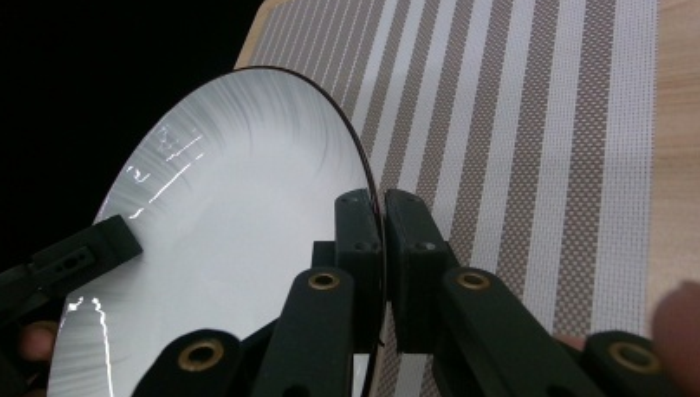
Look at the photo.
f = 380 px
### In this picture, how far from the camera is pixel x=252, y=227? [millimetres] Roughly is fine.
164

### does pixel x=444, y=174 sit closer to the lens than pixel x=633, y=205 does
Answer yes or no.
No

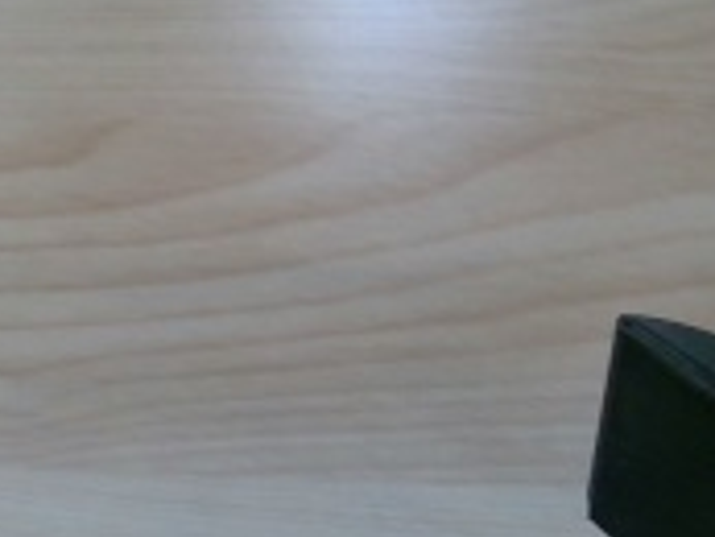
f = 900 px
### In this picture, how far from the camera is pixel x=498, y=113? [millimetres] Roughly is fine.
204

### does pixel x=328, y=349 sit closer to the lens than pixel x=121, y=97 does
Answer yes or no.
Yes

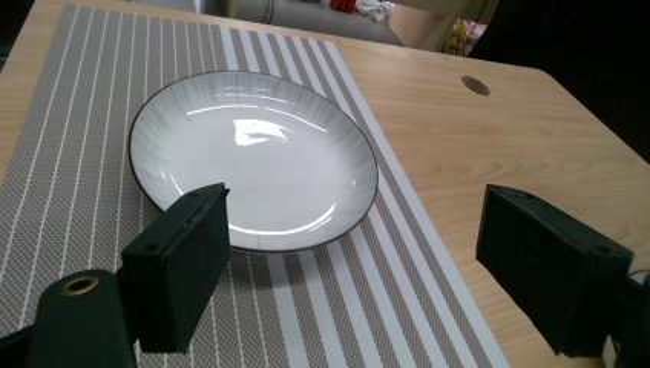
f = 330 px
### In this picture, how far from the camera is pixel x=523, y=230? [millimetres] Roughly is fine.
76

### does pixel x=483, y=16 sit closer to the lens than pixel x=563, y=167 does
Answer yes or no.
No

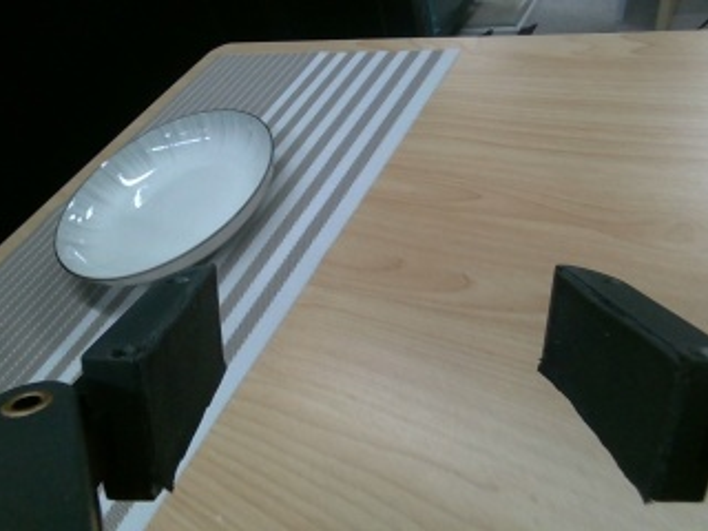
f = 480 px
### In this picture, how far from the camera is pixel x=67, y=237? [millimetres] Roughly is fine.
366

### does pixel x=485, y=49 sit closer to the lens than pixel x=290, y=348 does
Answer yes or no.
No

